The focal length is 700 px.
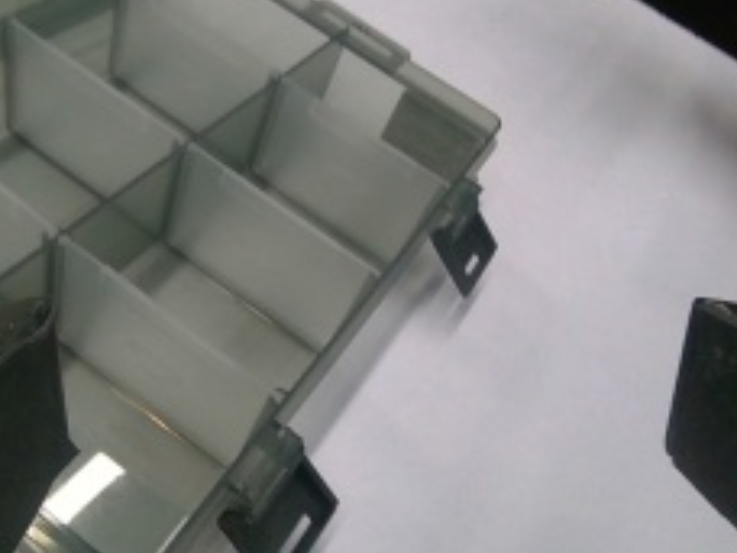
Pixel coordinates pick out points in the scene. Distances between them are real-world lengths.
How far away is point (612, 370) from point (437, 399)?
0.077 m

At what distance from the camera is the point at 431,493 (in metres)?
0.200

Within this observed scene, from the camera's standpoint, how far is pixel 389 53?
26.2 cm

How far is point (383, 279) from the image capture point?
0.181 meters

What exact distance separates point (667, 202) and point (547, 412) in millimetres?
159

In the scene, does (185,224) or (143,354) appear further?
(185,224)

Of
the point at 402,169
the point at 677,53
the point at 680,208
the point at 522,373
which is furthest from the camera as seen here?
the point at 677,53

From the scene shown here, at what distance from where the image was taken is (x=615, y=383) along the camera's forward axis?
10.20 inches

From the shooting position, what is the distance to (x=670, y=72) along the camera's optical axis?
0.439 meters

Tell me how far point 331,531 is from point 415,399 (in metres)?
0.054

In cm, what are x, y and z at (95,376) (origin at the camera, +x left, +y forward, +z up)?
(7.3, 17.9, -2.7)

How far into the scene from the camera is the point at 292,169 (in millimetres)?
241

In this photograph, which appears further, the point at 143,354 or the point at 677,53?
the point at 677,53

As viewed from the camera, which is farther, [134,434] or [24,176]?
[24,176]

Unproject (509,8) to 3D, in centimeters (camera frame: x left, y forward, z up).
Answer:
(-7.7, 41.6, 15.1)

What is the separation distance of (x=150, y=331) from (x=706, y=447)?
0.372 ft

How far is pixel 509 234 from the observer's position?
290 mm

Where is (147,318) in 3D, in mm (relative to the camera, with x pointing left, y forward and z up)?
(51, 155, -10)

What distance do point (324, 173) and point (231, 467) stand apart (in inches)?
4.86

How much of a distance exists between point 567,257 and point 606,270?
0.72 inches

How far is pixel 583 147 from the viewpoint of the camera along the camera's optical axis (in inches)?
13.88

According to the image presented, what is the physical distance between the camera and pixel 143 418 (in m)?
0.178

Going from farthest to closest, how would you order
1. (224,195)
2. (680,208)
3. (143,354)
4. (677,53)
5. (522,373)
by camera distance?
(677,53), (680,208), (522,373), (224,195), (143,354)
